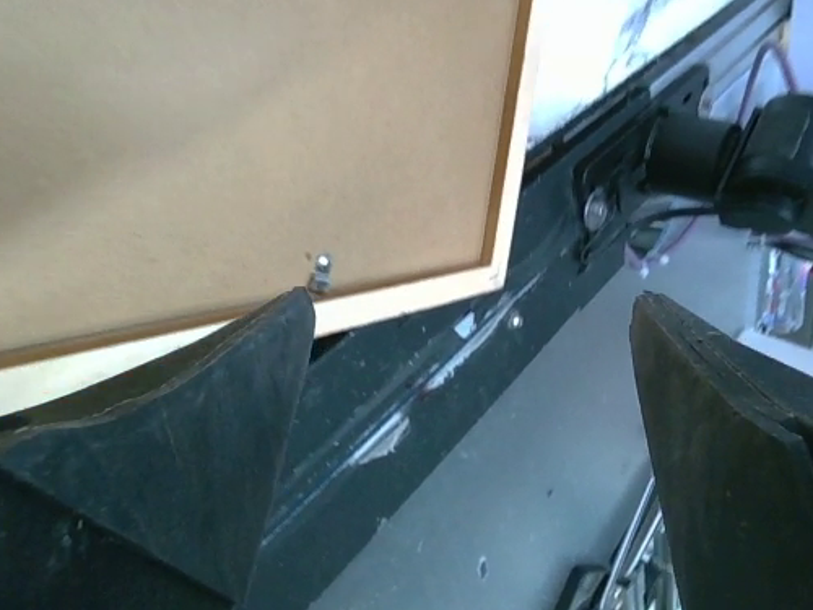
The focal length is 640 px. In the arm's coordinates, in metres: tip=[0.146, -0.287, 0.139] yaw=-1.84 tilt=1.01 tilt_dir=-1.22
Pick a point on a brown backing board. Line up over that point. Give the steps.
Brown backing board: pixel (249, 34)
Going straight down, the gripper lands at: (198, 205)
Gap right in the image ≈ 0.026 m
Gap up in the image ≈ 0.056 m
Image right, in the arm's axes = (cos(yaw), sin(yaw)) = (cos(-1.84), sin(-1.84)) = (-0.266, -0.964)
Image up, in the arm's axes = (-sin(yaw), cos(yaw)) = (0.964, -0.266)
Move = gap right * image right + gap up * image up = 0.026 * (-0.266, -0.964) + 0.056 * (0.964, -0.266) = (0.047, -0.040) m
New position = tip + move = (0.146, -0.287) + (0.047, -0.040) = (0.193, -0.327) m
Distance to move = sqrt(0.047^2 + (-0.040)^2) = 0.062 m
Lined up before moving (within 0.02 m)? 0.062 >= 0.02, so no
